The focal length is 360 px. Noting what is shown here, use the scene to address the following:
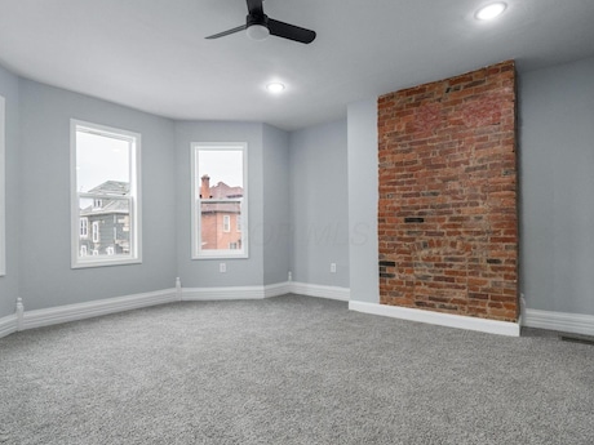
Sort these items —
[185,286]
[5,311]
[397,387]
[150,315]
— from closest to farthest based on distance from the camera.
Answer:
1. [397,387]
2. [5,311]
3. [150,315]
4. [185,286]

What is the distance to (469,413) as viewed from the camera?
1885 mm

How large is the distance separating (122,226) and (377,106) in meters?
3.48

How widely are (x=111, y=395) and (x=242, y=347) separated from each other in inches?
43.3

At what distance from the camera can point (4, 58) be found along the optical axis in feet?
10.5

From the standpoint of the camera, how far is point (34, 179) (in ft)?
12.1

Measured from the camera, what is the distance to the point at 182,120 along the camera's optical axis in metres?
5.02

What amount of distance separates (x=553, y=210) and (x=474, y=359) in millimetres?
1774

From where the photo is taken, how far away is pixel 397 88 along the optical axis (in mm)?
3999

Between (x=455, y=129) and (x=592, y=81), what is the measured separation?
3.86 feet

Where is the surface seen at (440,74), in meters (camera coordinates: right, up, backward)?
(1.43, 1.47, -3.64)

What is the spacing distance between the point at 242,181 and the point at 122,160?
1601 mm

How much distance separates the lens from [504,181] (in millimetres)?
3397

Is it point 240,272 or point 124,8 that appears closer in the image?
point 124,8

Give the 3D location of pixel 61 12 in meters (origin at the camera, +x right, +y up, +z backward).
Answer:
(-1.67, 1.48, -2.52)

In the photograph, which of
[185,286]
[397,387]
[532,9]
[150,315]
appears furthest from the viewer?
[185,286]

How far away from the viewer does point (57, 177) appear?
3.87 meters

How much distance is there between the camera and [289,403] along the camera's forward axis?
6.53ft

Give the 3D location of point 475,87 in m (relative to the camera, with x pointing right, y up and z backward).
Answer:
(1.73, 1.31, -3.56)

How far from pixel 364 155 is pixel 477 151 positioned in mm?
1237

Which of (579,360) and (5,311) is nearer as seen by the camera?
(579,360)

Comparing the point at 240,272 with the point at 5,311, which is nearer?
the point at 5,311

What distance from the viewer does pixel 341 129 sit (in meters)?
5.19
